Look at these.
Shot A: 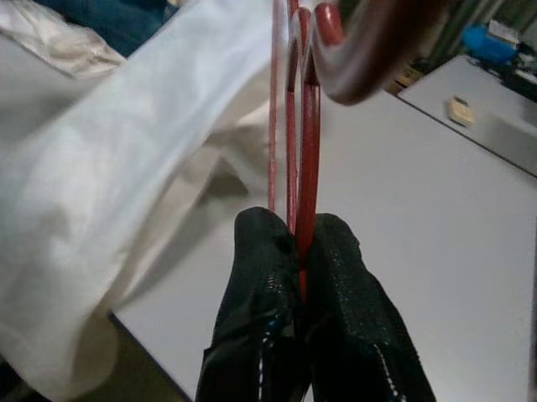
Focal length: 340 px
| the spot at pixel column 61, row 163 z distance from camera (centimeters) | 25.3 |
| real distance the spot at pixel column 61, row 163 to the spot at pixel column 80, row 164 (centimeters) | 1.3 |
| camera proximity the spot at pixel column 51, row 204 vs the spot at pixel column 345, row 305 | spot at pixel column 345, row 305 |
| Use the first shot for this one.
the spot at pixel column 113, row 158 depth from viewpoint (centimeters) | 25.2 |
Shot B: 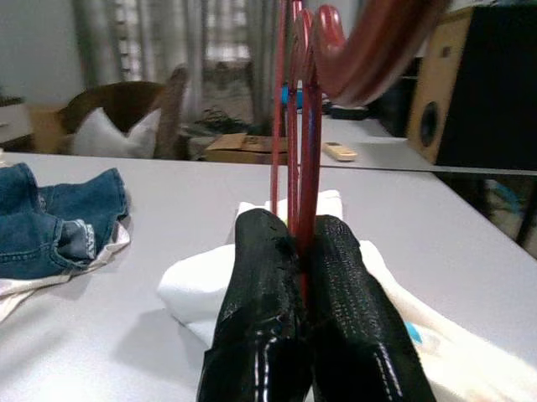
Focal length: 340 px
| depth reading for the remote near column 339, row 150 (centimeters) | 84.0 |
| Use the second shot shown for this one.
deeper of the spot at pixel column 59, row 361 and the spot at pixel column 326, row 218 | spot at pixel column 59, row 361 |
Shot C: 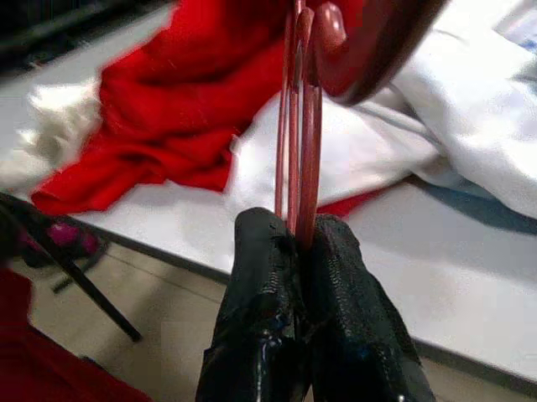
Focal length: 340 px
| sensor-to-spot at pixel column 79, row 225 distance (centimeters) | 28.4 |
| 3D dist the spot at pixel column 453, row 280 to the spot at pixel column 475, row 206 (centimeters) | 5.8 |
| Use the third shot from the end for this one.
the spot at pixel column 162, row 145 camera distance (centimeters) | 24.6 |
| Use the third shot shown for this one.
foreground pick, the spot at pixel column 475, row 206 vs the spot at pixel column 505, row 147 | spot at pixel column 505, row 147 |
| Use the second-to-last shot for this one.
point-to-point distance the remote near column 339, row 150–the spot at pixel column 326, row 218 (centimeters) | 78.4 |
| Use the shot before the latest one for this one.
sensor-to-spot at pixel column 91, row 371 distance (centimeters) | 28.7 |
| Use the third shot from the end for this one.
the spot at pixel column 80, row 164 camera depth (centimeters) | 25.3 |
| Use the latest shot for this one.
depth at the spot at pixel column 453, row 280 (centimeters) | 17.5 |
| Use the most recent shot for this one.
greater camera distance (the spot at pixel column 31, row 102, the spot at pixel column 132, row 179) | spot at pixel column 31, row 102 |
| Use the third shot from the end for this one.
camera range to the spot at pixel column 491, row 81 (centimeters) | 105.0 |
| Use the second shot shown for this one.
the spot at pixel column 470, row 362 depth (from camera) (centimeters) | 23.9 |
